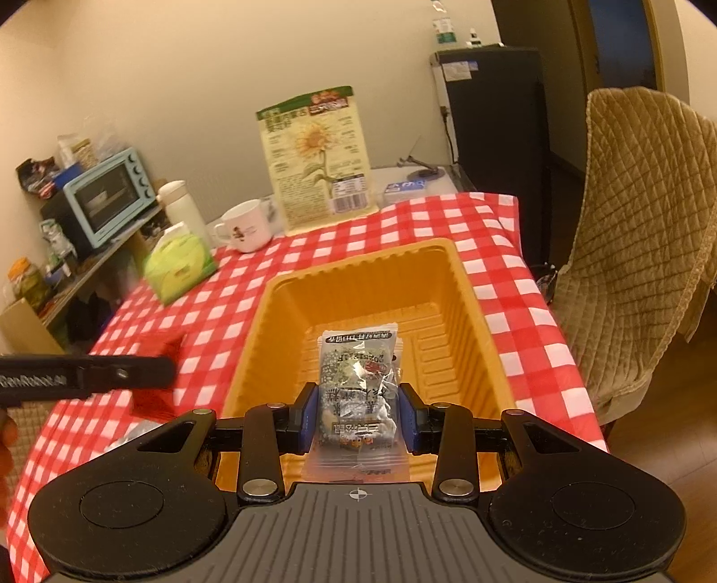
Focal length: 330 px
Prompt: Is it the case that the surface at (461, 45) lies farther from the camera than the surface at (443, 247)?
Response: yes

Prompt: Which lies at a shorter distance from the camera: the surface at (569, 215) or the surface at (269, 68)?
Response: the surface at (269, 68)

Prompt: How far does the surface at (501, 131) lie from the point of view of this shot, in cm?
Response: 80.1 cm

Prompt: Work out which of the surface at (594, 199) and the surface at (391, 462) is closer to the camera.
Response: the surface at (391, 462)

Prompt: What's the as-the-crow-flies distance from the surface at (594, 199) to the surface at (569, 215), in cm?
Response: 153.0 cm

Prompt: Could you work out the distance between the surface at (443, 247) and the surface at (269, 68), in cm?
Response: 112.9 cm

